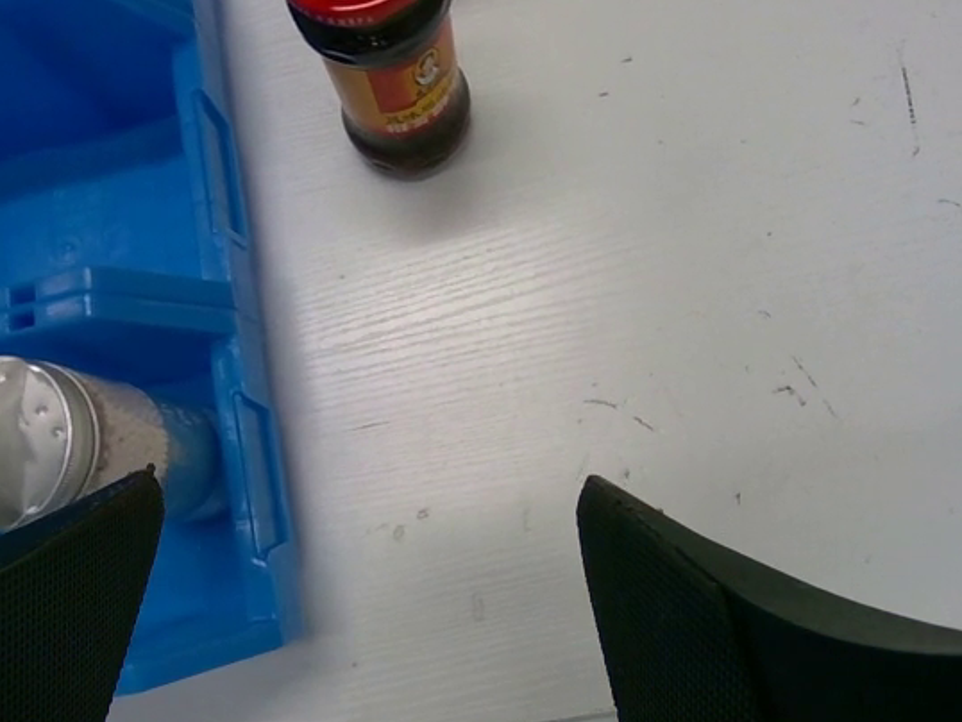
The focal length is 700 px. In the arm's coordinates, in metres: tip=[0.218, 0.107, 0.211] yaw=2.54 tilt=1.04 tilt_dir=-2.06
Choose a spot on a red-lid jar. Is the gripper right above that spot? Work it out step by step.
Red-lid jar: pixel (379, 29)
Spot straight below the gripper: (462, 507)
Gap right in the picture ≈ -0.016 m
Gap up in the picture ≈ 0.171 m
Picture right, in the arm's axes = (cos(yaw), sin(yaw)) = (cos(2.54), sin(2.54)) = (-0.824, 0.566)
Picture up, in the arm's axes = (-sin(yaw), cos(yaw)) = (-0.566, -0.824)
Move = gap right × picture right + gap up × picture up = -0.016 × (-0.824, 0.566) + 0.171 × (-0.566, -0.824) = (-0.084, -0.150) m
Goal = tip + move = (0.218, 0.107) + (-0.084, -0.150) = (0.134, -0.043) m
Length of the move = √((-0.084)² + (-0.150)²) = 0.172 m
Lined up (within 0.02 m)? 0.172 ≥ 0.02, so no
